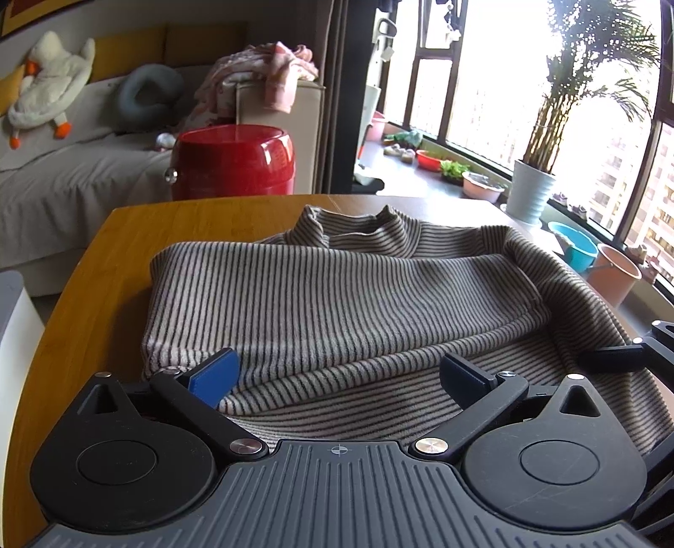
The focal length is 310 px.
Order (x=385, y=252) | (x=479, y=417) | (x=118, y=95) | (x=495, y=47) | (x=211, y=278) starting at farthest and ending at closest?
1. (x=495, y=47)
2. (x=118, y=95)
3. (x=385, y=252)
4. (x=211, y=278)
5. (x=479, y=417)

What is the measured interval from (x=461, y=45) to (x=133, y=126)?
110.13 inches

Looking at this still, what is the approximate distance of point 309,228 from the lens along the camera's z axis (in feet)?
0.745

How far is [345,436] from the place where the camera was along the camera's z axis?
13.9 centimetres

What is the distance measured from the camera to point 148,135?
0.942 metres

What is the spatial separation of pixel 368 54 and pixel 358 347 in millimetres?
1489

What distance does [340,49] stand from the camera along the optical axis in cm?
88.8

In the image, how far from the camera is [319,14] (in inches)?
31.33

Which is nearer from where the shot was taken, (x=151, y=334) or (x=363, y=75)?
(x=151, y=334)

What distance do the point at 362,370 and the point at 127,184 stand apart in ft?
2.767

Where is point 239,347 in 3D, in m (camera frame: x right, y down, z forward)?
(-0.051, 0.036, 0.155)

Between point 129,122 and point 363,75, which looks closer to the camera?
point 129,122

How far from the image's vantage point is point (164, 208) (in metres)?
0.314

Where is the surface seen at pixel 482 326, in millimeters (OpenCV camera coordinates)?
(95, 32, 192)

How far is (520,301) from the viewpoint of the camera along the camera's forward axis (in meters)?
0.207

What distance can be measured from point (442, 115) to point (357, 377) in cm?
322.8

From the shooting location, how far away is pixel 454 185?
2.358m

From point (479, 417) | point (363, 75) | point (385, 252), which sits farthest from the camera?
point (363, 75)

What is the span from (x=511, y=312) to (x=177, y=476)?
0.221m

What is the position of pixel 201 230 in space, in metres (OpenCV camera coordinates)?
(-0.133, -0.046, 0.284)

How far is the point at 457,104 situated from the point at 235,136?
9.152 feet

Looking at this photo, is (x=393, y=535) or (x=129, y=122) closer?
(x=393, y=535)

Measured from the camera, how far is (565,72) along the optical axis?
4.070ft
